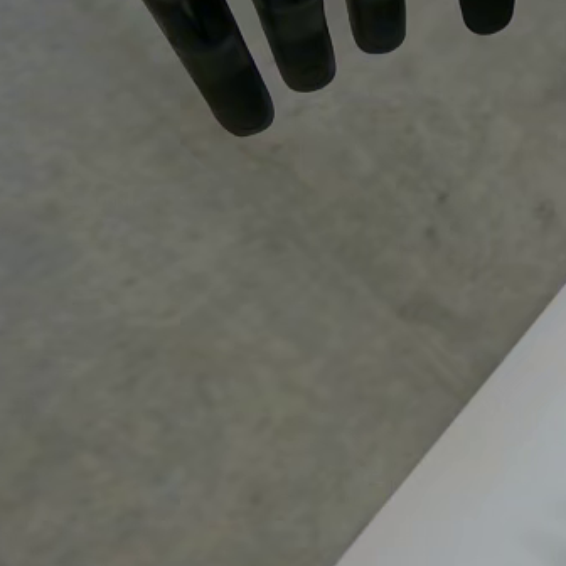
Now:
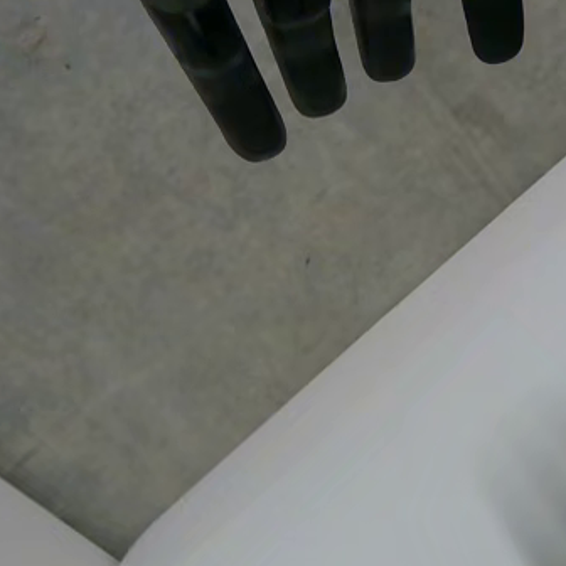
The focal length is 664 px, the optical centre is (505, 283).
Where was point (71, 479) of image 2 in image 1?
out of view
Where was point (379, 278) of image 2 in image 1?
[339, 505]
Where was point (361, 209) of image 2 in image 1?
[310, 431]
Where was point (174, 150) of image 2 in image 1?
[93, 401]
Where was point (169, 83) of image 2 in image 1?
[86, 329]
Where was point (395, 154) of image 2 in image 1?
[341, 365]
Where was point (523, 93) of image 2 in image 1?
[467, 282]
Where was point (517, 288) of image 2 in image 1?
[499, 503]
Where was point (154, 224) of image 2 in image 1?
[71, 489]
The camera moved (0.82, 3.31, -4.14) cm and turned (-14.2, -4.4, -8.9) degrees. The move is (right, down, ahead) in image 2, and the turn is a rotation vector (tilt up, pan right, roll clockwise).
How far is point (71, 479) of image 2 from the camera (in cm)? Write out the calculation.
In image 1: out of view, so can't triangulate
Depth by eye ~ 67.1 cm
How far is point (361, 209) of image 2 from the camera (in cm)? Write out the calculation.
In image 1: (310, 431)
Lens distortion: small
With the camera's turn undone = (310, 431) rotated by (14.2, 4.4, 8.9) degrees = (360, 237)
Parallax in y = 237 - 209 = 28 px
Pixels from centre = 237 - 283 = -46 px
Depth = (focal length * move down - pixels from centre * move ahead) / parallax = (664 * 3.31 - (-46) * (-4.14)) / 28 = (2197.84 - 190.44) / 28 = 2007.4 / 28 = 71.7 cm
